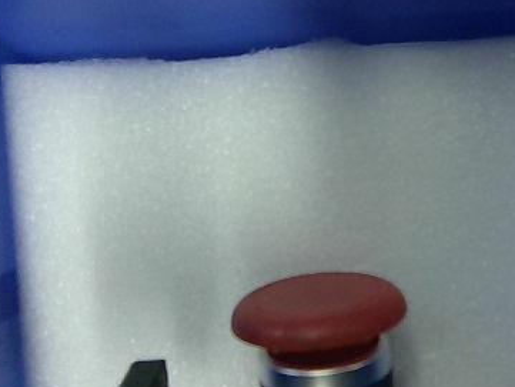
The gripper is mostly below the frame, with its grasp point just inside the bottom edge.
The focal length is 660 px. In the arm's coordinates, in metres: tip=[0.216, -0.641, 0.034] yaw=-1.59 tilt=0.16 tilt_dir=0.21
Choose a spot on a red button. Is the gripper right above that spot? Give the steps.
Red button: pixel (315, 319)
Where the gripper would land: (376, 372)
Error right in the image ≈ -0.012 m
Error up in the image ≈ 0.019 m
Image right, in the arm's axes = (cos(yaw), sin(yaw)) = (cos(-1.59), sin(-1.59)) = (-0.019, -1.000)
Image up, in the arm's axes = (-sin(yaw), cos(yaw)) = (1.000, -0.019)
Move = error right · image right + error up · image up = -0.012 · (-0.019, -1.000) + 0.019 · (1.000, -0.019) = (0.019, 0.012) m
New position = tip + move = (0.216, -0.641) + (0.019, 0.012) = (0.235, -0.629) m
Length of the move = √(0.019² + 0.012²) = 0.022 m
Lined up (within 0.02 m)? 0.022 ≥ 0.02, so no
